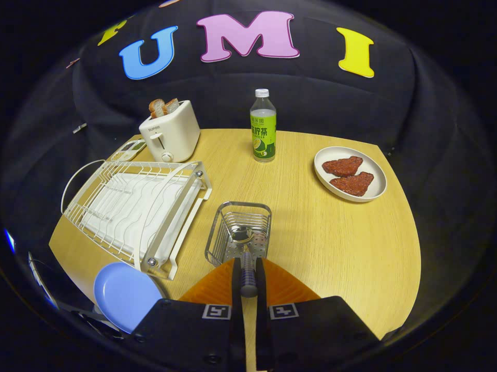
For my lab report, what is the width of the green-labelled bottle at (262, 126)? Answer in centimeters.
5.8 cm.
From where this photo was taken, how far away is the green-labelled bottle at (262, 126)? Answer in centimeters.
35.0 cm.
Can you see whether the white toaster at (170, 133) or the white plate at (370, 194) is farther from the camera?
The white toaster.
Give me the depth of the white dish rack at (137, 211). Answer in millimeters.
334 mm.
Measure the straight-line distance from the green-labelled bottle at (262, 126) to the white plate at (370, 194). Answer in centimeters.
30.6 cm.
